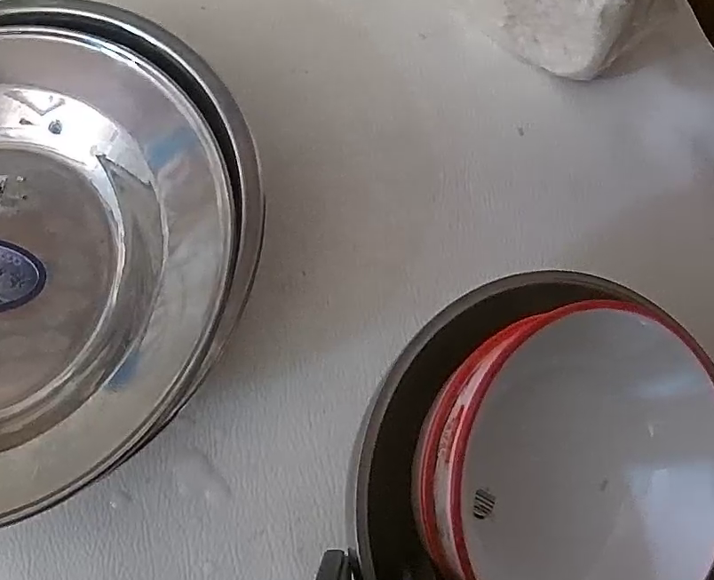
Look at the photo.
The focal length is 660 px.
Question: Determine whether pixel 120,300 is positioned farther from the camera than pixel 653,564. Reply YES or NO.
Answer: YES

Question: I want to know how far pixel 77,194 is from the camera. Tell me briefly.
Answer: The range from the camera to pixel 77,194 is 7.6 inches.

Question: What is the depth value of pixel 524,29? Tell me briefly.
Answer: Pixel 524,29 sits 10.1 inches from the camera.

